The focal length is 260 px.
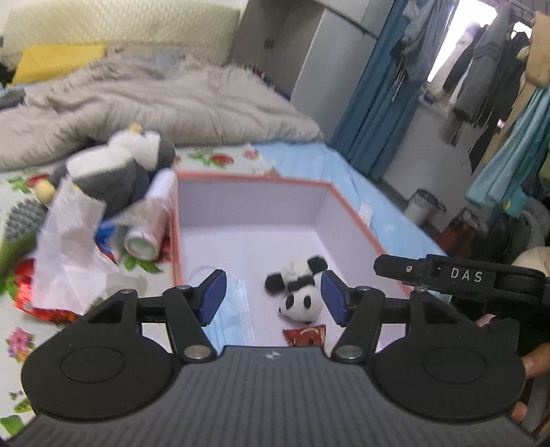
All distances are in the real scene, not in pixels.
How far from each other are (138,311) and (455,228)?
1781mm

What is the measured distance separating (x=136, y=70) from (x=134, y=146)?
1.962 ft

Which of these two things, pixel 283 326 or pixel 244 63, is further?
pixel 244 63

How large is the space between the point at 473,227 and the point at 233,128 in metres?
1.543

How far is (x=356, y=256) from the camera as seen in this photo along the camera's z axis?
0.448 m

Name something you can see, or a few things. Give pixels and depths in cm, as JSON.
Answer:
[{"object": "red packet", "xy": [304, 335], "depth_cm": 33.3}, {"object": "drink can", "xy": [148, 227], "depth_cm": 36.3}, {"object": "small panda plush", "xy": [299, 295], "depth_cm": 35.5}, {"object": "larger grey-and-white plush", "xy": [117, 169], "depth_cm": 37.7}, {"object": "blue face mask", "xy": [237, 317], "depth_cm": 34.5}, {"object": "grey fluffy blanket", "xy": [154, 95], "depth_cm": 67.3}]

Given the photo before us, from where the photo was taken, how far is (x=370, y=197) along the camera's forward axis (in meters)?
0.803

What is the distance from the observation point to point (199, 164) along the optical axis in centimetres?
64.1

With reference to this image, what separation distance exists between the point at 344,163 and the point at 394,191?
1.612 m

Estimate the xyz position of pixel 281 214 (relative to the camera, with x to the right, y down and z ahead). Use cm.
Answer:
(1.4, -0.3, 52.6)

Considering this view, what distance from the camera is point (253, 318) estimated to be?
0.361 meters

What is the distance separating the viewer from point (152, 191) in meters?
0.444

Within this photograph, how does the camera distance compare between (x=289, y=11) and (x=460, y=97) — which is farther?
(x=289, y=11)

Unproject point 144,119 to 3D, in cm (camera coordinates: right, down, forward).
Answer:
(-34.1, -25.4, 58.4)

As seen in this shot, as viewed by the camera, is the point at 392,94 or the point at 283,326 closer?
the point at 283,326

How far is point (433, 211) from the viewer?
6.266 feet

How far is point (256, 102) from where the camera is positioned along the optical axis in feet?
3.222

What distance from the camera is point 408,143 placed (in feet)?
6.880
